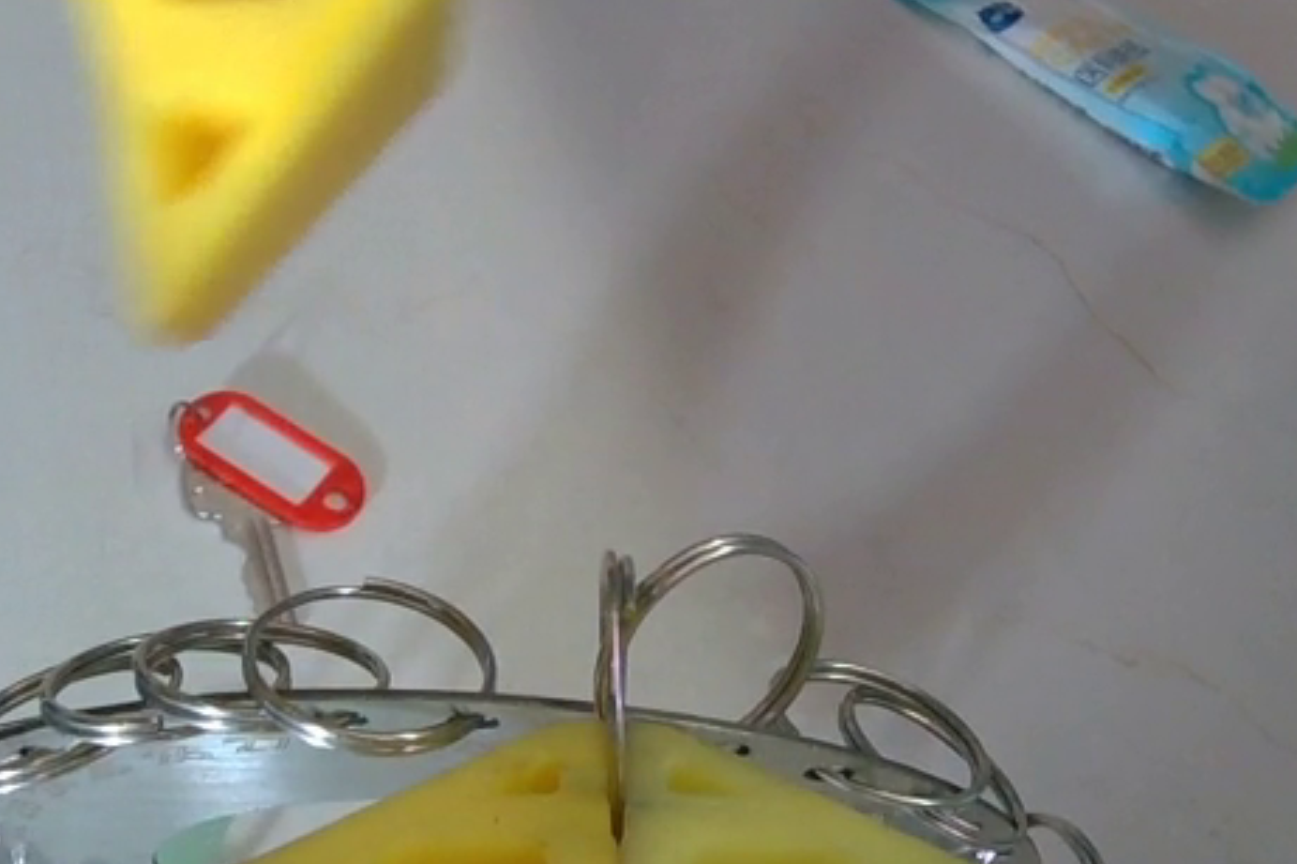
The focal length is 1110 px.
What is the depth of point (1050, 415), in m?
0.334
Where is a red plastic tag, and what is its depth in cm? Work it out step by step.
Position in the image: (274, 462)
Edges: (185, 407), (356, 517)
Apparent span = √((356 − 185)² + (517 − 407)²) = 203 px
True span ≈ 5.0 cm
Distance = focal length × true span ÷ apparent span = 1110 × 5.0 ÷ 203 = 27.3 cm
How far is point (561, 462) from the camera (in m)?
0.287
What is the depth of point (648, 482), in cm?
28.9
